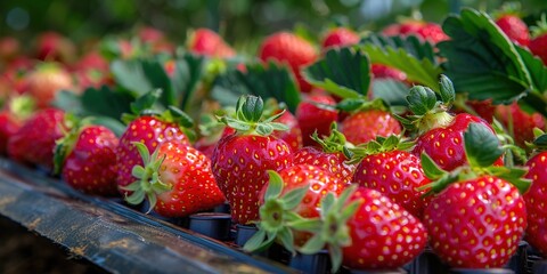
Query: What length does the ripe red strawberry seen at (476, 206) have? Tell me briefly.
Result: Estimated 1.9 inches.
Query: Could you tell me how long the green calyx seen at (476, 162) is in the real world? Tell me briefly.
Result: Maybe 1.3 inches.
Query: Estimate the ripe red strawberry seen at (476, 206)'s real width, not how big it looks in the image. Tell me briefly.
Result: About 1.2 inches.
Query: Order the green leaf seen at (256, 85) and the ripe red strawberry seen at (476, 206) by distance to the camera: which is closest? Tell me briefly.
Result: That would be the ripe red strawberry.
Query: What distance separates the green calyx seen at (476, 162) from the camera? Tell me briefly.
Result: 14.1 inches, roughly.
